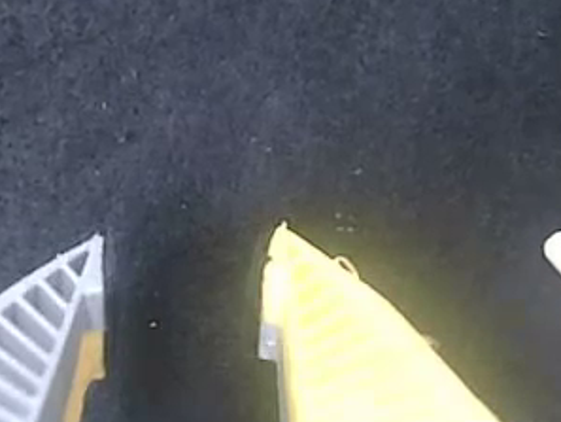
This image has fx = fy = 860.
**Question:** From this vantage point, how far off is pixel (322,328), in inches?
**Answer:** Estimated at 4.3 inches.

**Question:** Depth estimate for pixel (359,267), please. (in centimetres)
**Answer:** About 14.1 centimetres.

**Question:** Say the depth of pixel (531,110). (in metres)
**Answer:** Looks like 0.143 metres.

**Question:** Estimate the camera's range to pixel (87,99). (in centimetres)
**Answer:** Roughly 13.2 centimetres from the viewpoint.

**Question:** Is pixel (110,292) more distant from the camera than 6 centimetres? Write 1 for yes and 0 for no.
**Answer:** 1

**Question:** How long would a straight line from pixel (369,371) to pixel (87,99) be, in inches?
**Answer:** That's roughly 2.4 inches.

